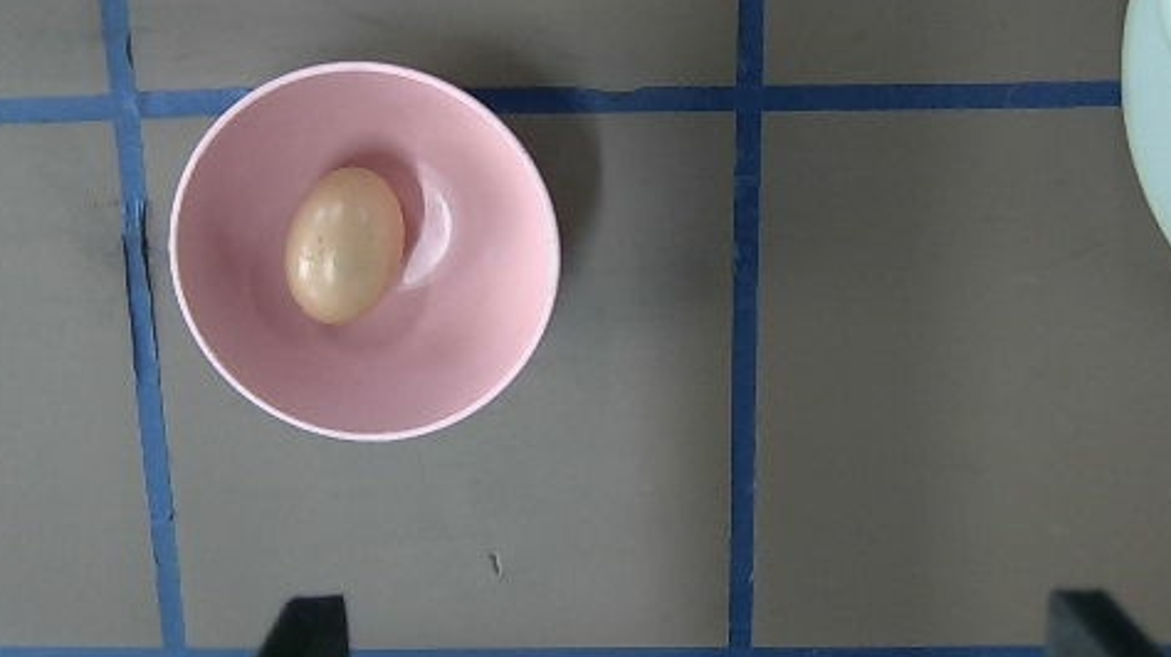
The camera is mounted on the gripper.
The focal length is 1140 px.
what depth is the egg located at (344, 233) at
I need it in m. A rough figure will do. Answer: 0.42
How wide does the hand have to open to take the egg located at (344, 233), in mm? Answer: 43
